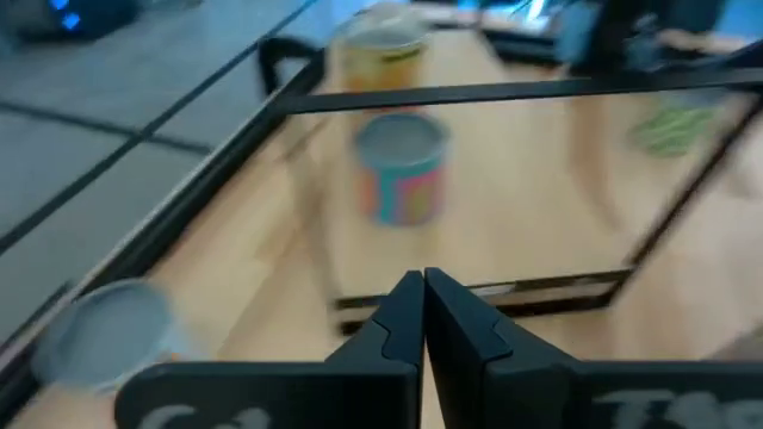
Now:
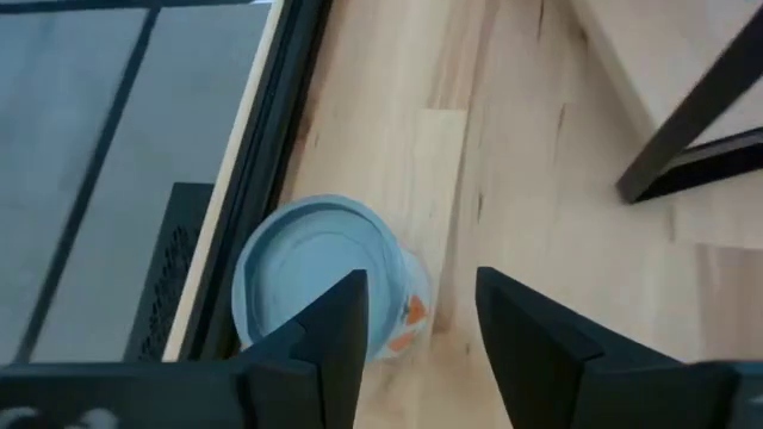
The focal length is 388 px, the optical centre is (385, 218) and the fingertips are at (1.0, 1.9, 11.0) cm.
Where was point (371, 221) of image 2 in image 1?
[160, 303]
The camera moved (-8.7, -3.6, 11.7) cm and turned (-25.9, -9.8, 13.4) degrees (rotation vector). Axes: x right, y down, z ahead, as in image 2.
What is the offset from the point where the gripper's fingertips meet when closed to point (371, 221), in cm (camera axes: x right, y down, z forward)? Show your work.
In image 1: (160, 303)
Lens distortion: small
Without the rotation = (160, 303) rotated by (25.9, 9.8, -13.4) degrees = (248, 165)
Shift in x = 248 - 371 = -123 px
Pixels from centre = 248 - 385 = -137 px
Depth = (focal length * move right - pixels from centre * move ahead) / shift = (388 * (-8.7) - (-137) * 11.7) / (-123) = (-3375.6 - (-1602.9)) / (-123) = -1772.7 / (-123) = 14.4 cm
Right of the camera = (x - centre x) * depth / focal length = (371 - 385) * 14.4 / 388 = -0.5 cm
Down from the camera = (y - centre y) * depth / focal length = (221 - 218) * 14.4 / 388 = 0.1 cm
From the fingertips = (right, down, depth) - fingertips = (-0.5, 0.1, 14.4) - (1.0, 1.9, 11.0) = (-1.5, -1.8, 3.4) cm
Would the fingertips close on that exact spot? no
